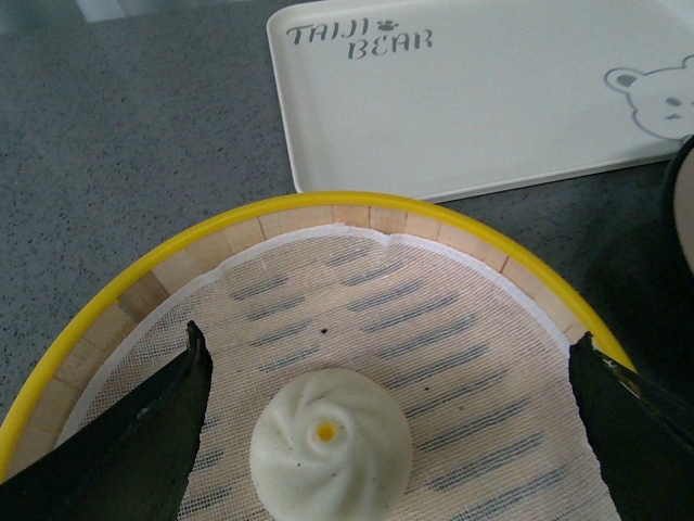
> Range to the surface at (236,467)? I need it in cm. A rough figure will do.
17 centimetres
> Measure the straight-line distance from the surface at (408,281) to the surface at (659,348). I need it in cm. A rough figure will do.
13 centimetres
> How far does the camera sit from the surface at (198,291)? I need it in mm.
202 millimetres
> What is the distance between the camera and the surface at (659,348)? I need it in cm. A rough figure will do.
21 centimetres
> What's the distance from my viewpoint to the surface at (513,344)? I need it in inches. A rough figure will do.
7 inches
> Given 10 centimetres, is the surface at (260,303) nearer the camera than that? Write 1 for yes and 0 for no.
0
